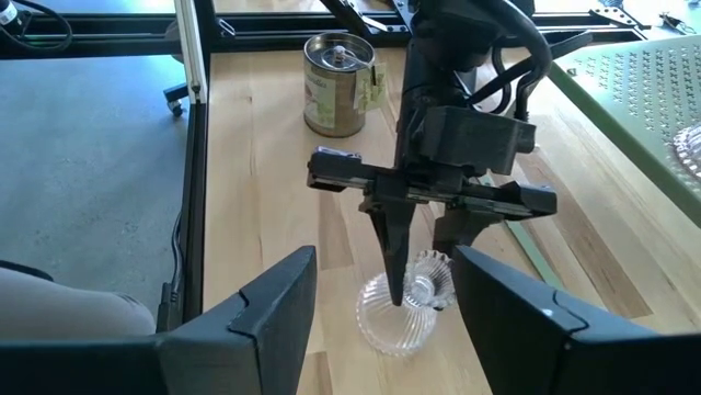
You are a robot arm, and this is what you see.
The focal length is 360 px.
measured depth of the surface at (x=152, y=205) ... 50.8 in
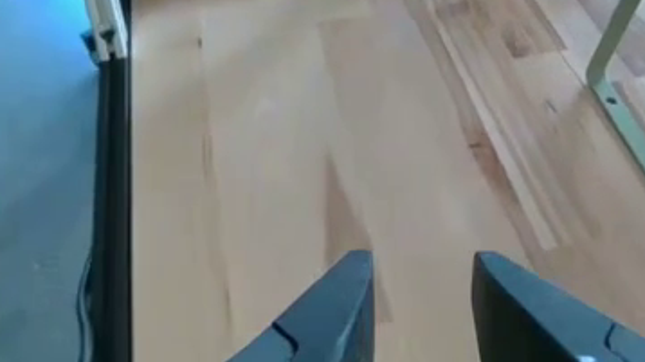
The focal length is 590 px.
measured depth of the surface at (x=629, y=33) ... 16.8 in
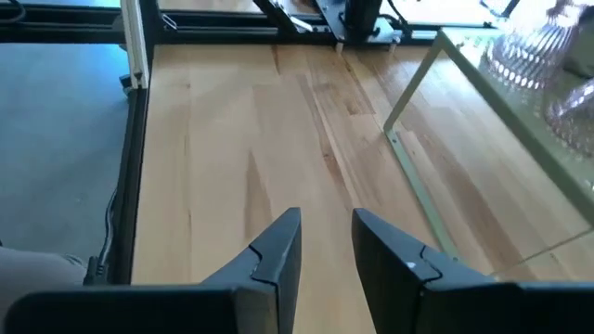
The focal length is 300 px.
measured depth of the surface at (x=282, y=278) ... 2.5 in
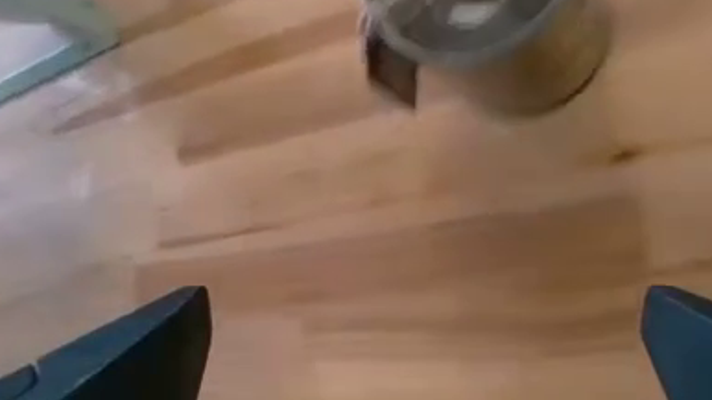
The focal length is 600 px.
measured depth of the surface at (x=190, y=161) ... 14.1 in
